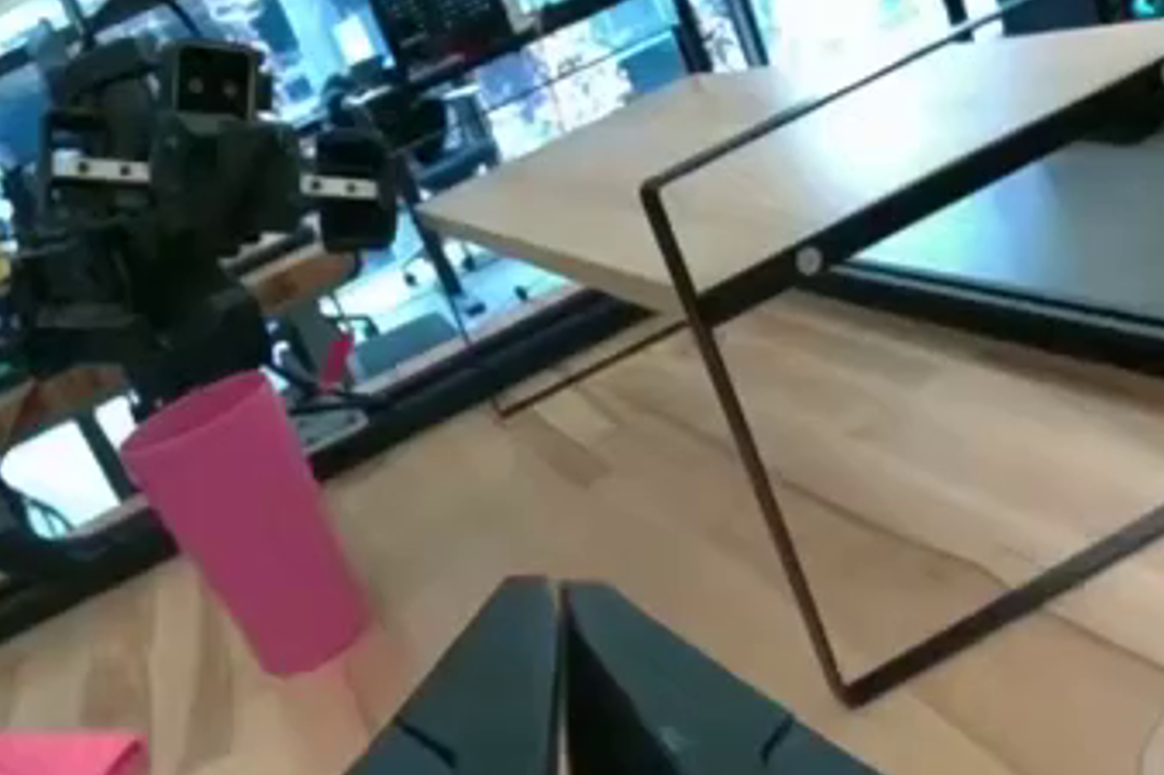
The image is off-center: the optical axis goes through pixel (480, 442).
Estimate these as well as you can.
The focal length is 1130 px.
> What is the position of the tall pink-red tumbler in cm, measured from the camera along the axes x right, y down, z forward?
[-11.2, 0.7, 48.9]
